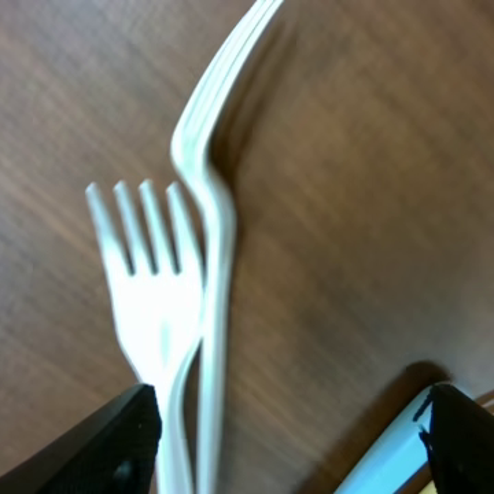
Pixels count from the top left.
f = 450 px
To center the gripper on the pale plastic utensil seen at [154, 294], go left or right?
left
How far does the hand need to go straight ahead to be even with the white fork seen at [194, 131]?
about 5.1 cm
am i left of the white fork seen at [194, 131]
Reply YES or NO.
NO
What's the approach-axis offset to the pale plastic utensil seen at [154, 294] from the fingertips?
about 4.1 cm
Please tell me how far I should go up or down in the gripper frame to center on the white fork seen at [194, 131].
up 4.8 cm
